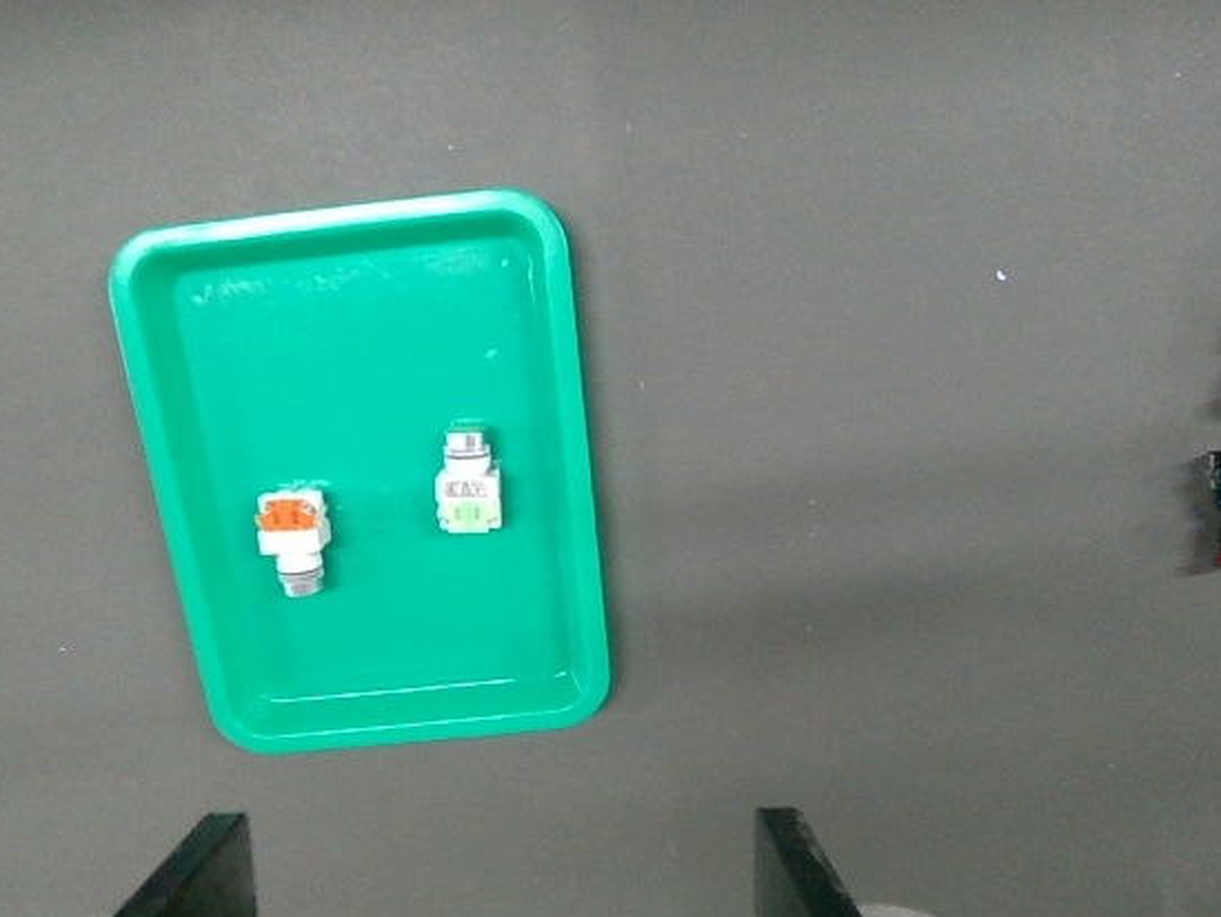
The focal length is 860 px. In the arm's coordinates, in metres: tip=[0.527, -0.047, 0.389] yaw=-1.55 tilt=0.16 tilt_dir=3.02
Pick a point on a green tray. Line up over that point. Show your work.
Green tray: pixel (367, 291)
Where the gripper would land: (558, 491)
Offset right in the image ≈ -0.111 m
Offset up in the image ≈ 0.122 m
Image right, in the arm's axes = (cos(yaw), sin(yaw)) = (cos(-1.55), sin(-1.55)) = (0.021, -1.000)
Image up, in the arm's axes = (-sin(yaw), cos(yaw)) = (1.000, 0.021)
Move = offset right * image right + offset up * image up = -0.111 * (0.021, -1.000) + 0.122 * (1.000, 0.021) = (0.120, 0.114) m
Goal = tip + move = (0.527, -0.047) + (0.120, 0.114) = (0.647, 0.067) m
Distance to move = sqrt(0.120^2 + 0.114^2) = 0.166 m
Lined up before the move (within 0.02 m)? 0.166 >= 0.02, so no
